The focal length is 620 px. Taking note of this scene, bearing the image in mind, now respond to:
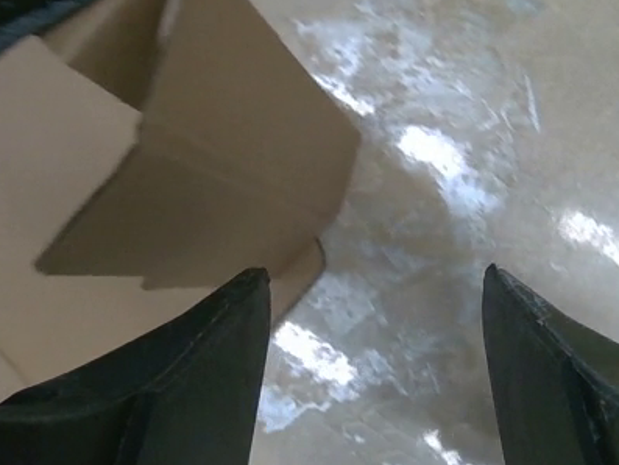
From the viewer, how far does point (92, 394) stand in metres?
0.078

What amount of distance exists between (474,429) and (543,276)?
0.177ft

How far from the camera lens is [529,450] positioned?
101 mm

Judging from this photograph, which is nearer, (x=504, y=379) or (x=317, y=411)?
(x=504, y=379)

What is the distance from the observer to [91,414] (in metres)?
0.066

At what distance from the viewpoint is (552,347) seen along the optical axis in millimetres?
91

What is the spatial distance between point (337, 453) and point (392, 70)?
13.6 cm

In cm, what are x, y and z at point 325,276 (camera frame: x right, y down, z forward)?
(0.6, 1.6, 22.2)

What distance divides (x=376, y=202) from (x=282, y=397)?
77mm

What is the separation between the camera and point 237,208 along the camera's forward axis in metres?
0.155

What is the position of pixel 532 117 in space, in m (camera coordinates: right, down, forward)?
(0.075, -0.039, 0.198)

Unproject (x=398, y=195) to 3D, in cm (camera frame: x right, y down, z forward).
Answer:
(3.2, -1.3, 21.4)

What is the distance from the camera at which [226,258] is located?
0.174 meters

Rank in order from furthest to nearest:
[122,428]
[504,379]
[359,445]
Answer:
[359,445]
[504,379]
[122,428]

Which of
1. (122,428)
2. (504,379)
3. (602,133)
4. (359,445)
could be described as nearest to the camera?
(122,428)

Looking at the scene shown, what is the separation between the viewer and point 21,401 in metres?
0.075

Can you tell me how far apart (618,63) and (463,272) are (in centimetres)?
8.6

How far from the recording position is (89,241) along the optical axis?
11.5cm

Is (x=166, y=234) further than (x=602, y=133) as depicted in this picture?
No

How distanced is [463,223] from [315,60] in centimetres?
8.5

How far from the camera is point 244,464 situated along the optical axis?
126mm

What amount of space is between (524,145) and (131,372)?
15.5 cm
